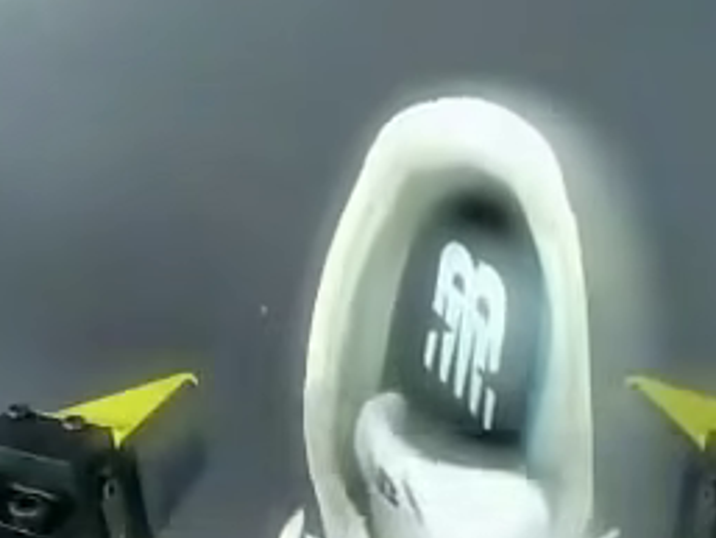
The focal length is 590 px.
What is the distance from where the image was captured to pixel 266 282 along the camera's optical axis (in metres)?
0.252

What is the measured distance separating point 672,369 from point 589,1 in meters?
0.174

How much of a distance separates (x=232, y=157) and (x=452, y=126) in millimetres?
147

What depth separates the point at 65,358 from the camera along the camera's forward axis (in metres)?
0.265

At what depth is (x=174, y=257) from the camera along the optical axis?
0.855ft

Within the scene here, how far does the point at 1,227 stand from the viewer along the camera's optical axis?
28.0cm

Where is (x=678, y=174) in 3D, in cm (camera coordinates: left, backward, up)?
(-14.0, -22.8, 3.8)

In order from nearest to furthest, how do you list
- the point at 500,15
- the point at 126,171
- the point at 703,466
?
the point at 703,466
the point at 500,15
the point at 126,171

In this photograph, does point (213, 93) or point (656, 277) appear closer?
point (656, 277)

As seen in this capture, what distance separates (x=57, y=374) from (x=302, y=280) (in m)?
0.138

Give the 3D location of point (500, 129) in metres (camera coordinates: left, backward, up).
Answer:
(-0.034, -0.134, 0.033)

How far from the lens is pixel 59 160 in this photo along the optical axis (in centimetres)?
27.7

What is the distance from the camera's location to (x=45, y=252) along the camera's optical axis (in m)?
0.273

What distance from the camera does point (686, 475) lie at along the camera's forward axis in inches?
3.06

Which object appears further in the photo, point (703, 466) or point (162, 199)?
point (162, 199)

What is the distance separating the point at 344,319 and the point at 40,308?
0.191 meters

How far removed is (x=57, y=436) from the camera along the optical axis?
3.11 inches

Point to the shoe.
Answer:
[455, 475]
